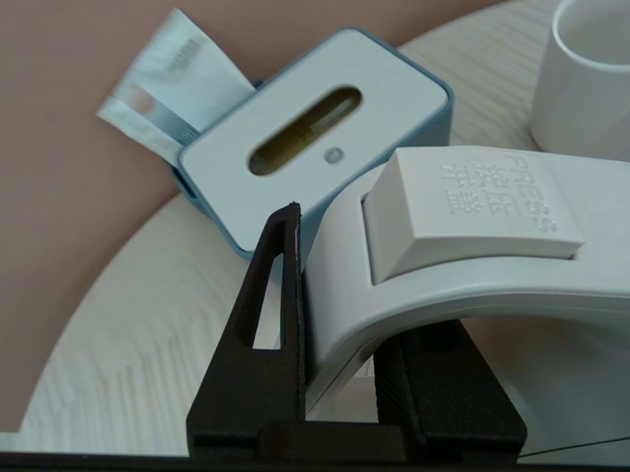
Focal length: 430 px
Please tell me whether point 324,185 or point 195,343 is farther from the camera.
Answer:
point 195,343
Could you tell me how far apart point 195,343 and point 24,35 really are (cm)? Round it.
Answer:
approx. 25 centimeters
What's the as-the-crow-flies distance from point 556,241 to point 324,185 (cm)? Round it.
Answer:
approx. 21 centimeters
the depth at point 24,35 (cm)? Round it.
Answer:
approx. 27 centimeters
